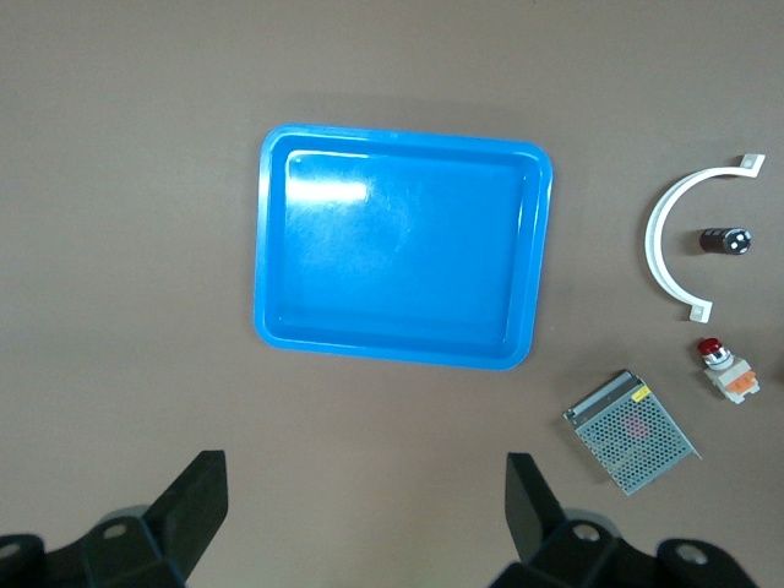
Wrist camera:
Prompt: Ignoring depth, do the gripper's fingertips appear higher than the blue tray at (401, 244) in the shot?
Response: No.

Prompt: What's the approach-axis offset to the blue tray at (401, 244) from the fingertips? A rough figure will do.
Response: 0.43 m.

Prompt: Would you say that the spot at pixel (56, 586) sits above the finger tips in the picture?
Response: No.

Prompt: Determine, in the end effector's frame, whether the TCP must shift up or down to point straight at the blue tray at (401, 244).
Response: Up.

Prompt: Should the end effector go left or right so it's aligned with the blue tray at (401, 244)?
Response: Right.

